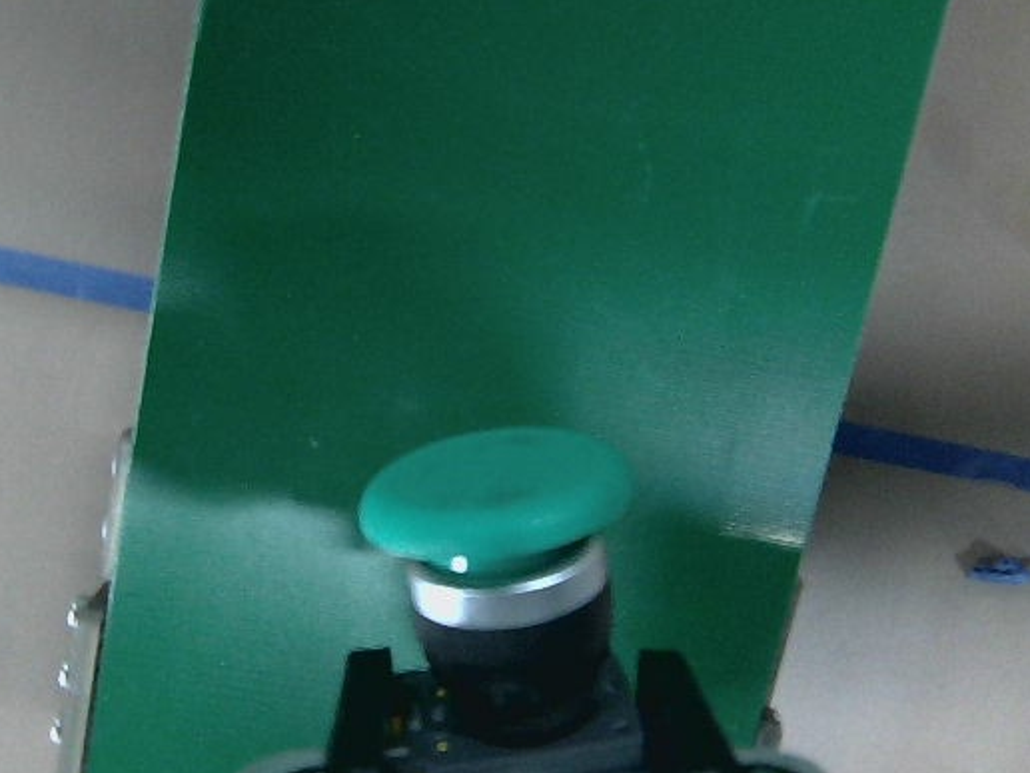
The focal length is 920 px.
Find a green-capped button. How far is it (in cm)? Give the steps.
Location: (484, 502)
Endpoints: (362, 529), (629, 476)
Apparent size = √((629 - 362)² + (529 - 476)²) = 272 px
Physical size ≈ 4.6 cm
Depth = focal length · physical size / apparent size = 920 · 4.6 / 272 = 15.6 cm
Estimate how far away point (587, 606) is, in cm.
13.8
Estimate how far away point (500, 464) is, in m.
0.15
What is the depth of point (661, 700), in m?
0.14
